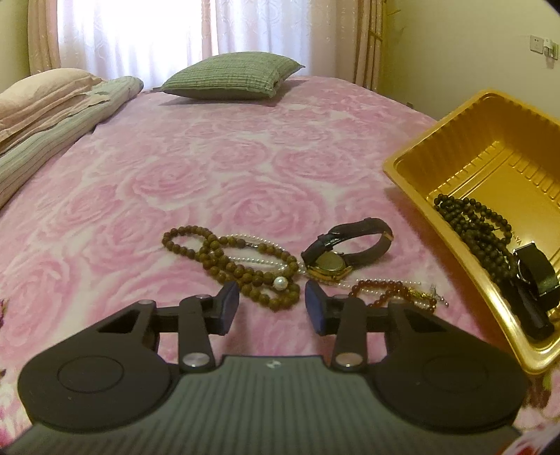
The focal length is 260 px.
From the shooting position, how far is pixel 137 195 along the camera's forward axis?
0.297 metres

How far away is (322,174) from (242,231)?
14.7 cm

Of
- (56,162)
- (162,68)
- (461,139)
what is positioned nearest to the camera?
(461,139)

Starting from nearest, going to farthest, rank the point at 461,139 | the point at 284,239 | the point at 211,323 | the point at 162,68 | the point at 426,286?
1. the point at 211,323
2. the point at 426,286
3. the point at 284,239
4. the point at 461,139
5. the point at 162,68

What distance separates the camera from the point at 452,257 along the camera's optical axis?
200mm

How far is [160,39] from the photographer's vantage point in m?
1.324

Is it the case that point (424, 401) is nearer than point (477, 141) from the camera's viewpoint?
Yes

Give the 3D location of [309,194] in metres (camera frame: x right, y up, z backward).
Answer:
(0.041, 0.030, -0.292)

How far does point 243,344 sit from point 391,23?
230.2cm

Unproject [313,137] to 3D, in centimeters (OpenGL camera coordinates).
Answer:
(7.2, 15.4, -45.8)

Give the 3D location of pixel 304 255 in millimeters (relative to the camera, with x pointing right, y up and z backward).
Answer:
(23, -26, -195)

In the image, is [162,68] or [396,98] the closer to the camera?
[162,68]

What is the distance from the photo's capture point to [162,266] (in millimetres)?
202

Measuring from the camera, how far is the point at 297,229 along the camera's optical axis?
0.791ft

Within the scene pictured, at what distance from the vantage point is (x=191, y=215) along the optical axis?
0.857 ft

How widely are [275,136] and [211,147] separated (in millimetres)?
119

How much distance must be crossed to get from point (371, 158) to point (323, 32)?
65.00 inches

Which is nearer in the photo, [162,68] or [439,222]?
[439,222]

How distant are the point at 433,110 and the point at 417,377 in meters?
1.921

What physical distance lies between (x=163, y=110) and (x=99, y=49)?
1.318m

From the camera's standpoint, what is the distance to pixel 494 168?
231mm

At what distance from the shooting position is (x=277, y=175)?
0.331 metres

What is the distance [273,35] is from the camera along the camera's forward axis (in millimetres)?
1439
